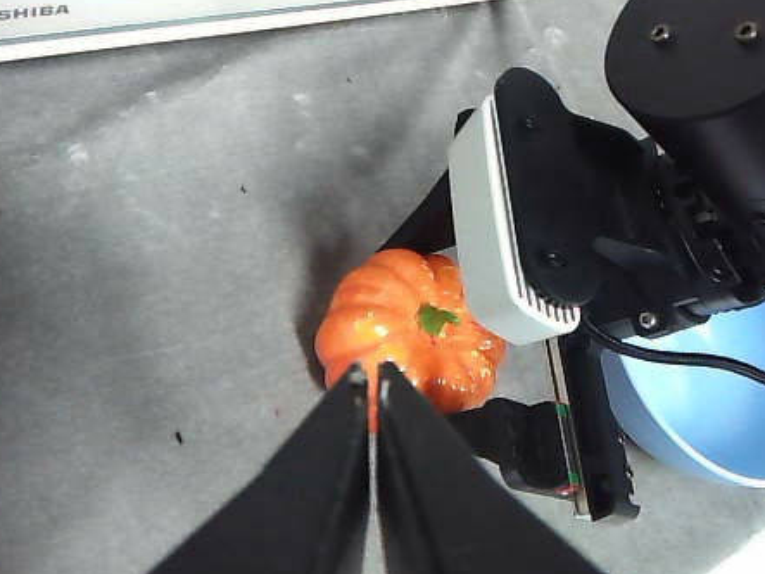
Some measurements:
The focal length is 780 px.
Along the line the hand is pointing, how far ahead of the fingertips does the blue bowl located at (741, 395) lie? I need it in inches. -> 10.1 in.
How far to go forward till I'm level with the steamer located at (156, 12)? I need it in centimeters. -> 26.4 cm.
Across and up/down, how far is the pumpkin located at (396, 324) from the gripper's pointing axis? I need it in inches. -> Right: 0.3 in, then down: 3.4 in.
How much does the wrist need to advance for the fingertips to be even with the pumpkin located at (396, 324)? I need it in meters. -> 0.173 m.
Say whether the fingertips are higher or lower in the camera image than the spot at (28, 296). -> Lower.
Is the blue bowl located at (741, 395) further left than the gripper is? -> No.
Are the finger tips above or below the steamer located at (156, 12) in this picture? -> Below.
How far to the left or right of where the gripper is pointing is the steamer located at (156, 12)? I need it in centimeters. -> Left: 10.1 cm.
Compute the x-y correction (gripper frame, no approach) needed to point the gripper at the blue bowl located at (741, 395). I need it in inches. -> Right: 7.7 in, then down: 7.0 in.
